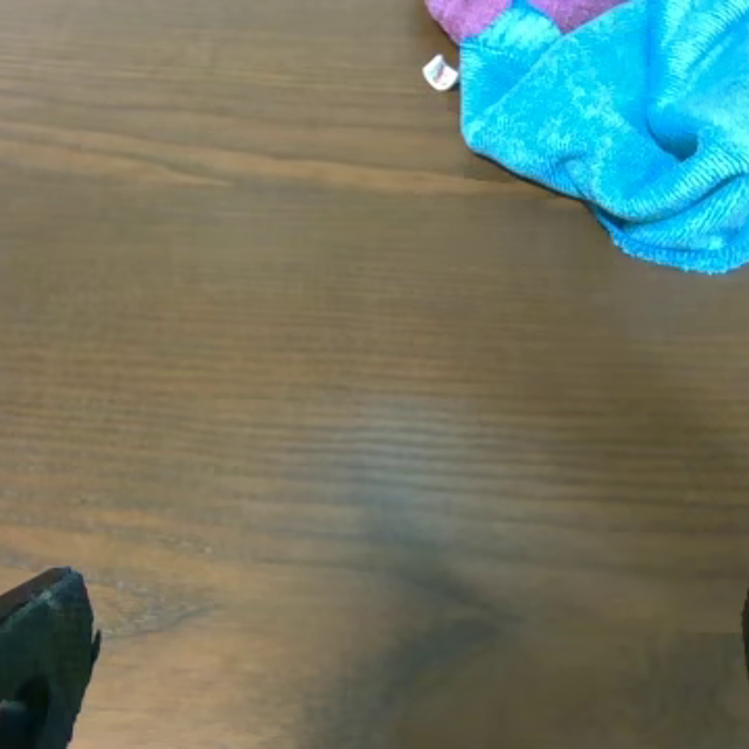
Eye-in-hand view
What distance lies between the cloth near column 687, row 125 and the tips of the gripper? Report lengths in centimeters. A rough figure will do. Just the number. Answer: 23
